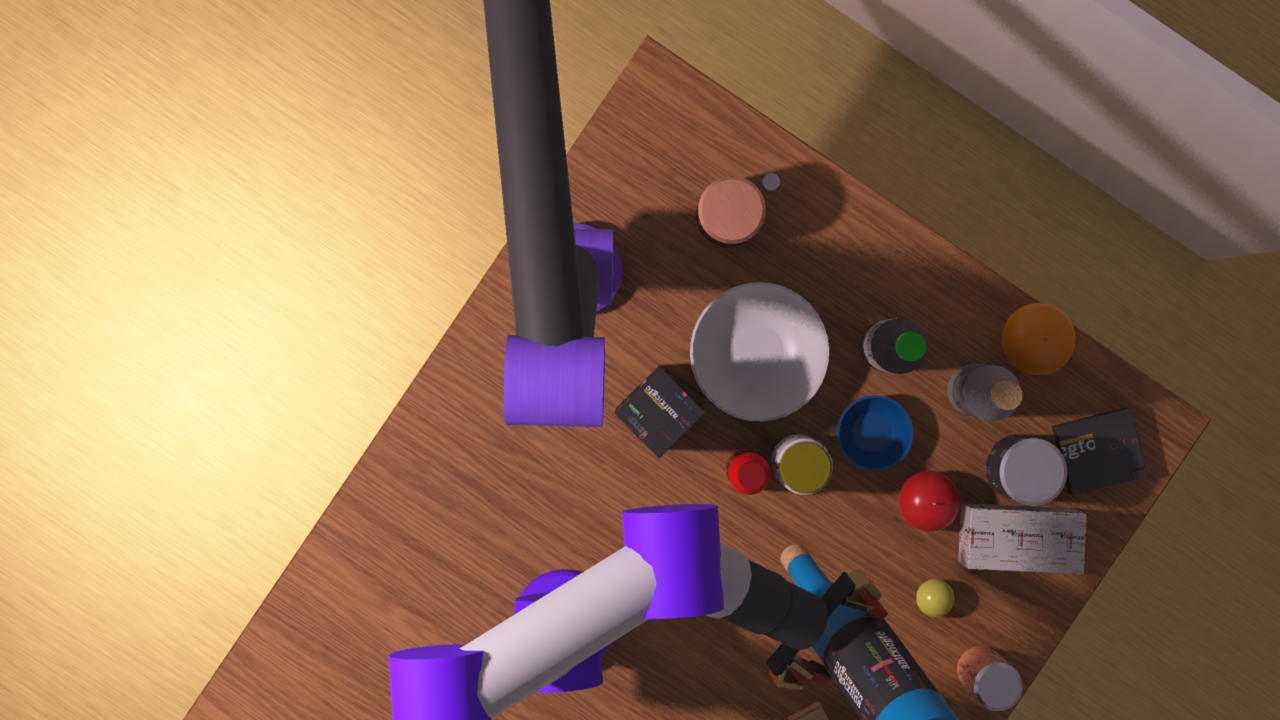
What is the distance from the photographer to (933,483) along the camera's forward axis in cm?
241.6

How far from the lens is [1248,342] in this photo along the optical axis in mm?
3076

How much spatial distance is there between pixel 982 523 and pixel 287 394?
1.120 metres

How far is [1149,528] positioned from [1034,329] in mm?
787

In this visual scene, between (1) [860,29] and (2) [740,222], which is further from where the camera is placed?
(1) [860,29]

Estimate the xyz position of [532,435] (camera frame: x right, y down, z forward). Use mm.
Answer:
(-123, 86, 2473)

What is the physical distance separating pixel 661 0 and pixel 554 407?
1.299 m

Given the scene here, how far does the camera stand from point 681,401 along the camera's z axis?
7.469 ft

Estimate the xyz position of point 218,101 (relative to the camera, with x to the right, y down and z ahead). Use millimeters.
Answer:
(-600, -368, 3072)

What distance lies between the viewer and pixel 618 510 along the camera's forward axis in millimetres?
2474

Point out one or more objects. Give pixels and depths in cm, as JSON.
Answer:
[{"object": "bowl", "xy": [759, 351], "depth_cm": 246.8}, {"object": "bottle", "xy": [984, 391], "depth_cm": 229.6}]

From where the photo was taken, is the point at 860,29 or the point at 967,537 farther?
the point at 860,29

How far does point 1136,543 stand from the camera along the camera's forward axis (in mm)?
3079

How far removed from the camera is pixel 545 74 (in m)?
1.970

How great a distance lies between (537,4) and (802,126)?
3.728 ft

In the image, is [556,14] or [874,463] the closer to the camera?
[874,463]

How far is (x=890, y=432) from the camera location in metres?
2.469

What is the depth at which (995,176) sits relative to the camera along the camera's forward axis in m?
3.073
